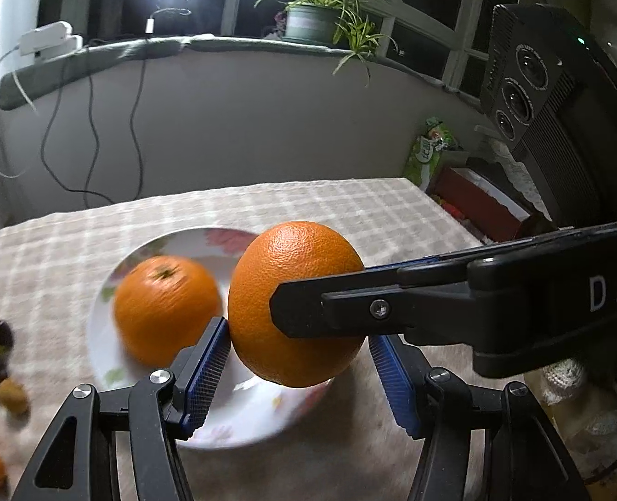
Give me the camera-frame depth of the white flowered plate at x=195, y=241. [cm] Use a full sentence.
From the lens, the white flowered plate at x=195, y=241 is about 22.6 cm away.
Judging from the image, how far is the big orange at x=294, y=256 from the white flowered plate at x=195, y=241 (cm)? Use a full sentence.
From the big orange at x=294, y=256 to the white flowered plate at x=195, y=241 it is 15.1 cm.
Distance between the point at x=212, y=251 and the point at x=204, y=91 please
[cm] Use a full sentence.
The distance from the point at x=212, y=251 to the point at x=204, y=91 is 42.4 cm.
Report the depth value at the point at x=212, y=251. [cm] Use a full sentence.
The depth of the point at x=212, y=251 is 23.0 cm.
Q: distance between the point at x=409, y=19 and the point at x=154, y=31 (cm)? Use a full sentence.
Taking depth into account, the point at x=409, y=19 and the point at x=154, y=31 are 154.0 cm apart.
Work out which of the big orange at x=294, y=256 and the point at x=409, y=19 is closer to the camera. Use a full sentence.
In the comparison between the big orange at x=294, y=256 and the point at x=409, y=19, the closer to the camera is the big orange at x=294, y=256.
